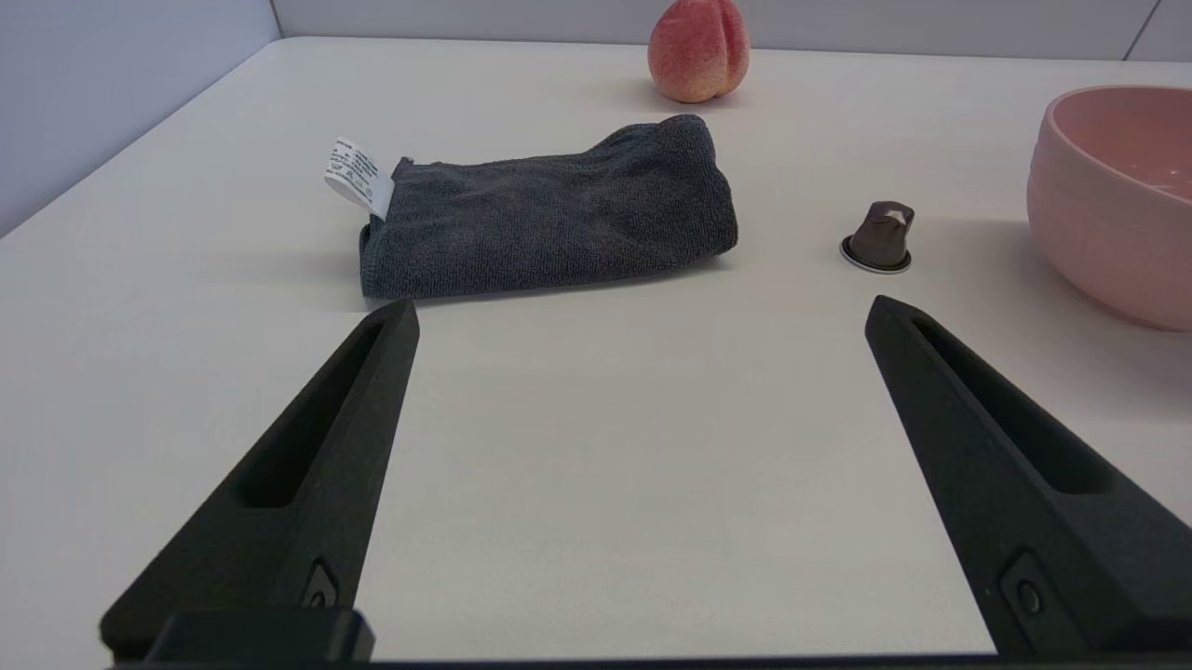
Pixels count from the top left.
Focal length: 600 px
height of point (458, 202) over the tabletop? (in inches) 1.2
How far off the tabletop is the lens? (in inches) 7.0
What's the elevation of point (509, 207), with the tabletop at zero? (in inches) 1.1
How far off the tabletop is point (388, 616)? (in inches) 0.0
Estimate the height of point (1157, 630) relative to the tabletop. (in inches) 4.5
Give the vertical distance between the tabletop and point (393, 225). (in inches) 1.1
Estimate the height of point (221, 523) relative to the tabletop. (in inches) 4.5
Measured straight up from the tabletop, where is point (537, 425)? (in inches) 0.0
